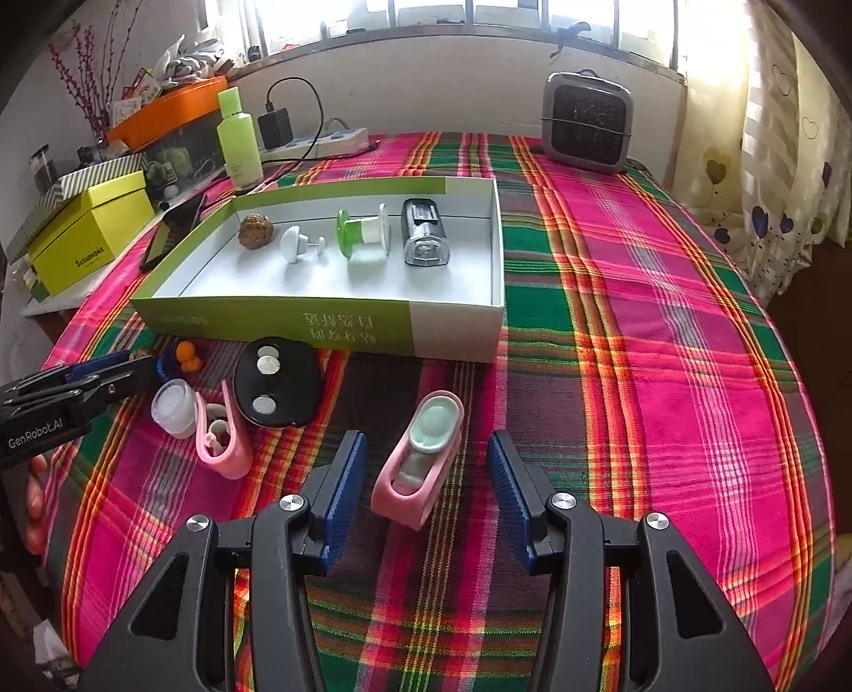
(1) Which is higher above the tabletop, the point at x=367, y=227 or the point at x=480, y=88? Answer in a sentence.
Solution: Of the point at x=367, y=227 and the point at x=480, y=88, the point at x=480, y=88 is higher.
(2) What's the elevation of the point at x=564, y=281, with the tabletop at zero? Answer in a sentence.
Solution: The point at x=564, y=281 is 0.000 meters above the tabletop.
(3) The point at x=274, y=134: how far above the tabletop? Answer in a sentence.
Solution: Relative to the tabletop, the height of the point at x=274, y=134 is 0.051 meters.
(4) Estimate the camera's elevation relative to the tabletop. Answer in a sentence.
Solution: The lens's height over the tabletop is 0.123 meters.
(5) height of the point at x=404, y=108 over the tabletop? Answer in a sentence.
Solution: Relative to the tabletop, the height of the point at x=404, y=108 is 0.038 meters.
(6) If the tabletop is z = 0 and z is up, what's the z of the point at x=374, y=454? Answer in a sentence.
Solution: The point at x=374, y=454 is 0.000 meters above the tabletop.
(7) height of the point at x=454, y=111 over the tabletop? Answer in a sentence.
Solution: Relative to the tabletop, the height of the point at x=454, y=111 is 0.028 meters.
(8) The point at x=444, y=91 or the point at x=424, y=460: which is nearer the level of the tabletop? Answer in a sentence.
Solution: The one that's lower is the point at x=424, y=460.
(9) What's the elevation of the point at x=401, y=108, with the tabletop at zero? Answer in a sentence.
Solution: Measured up from the tabletop, the point at x=401, y=108 is at 0.039 meters.
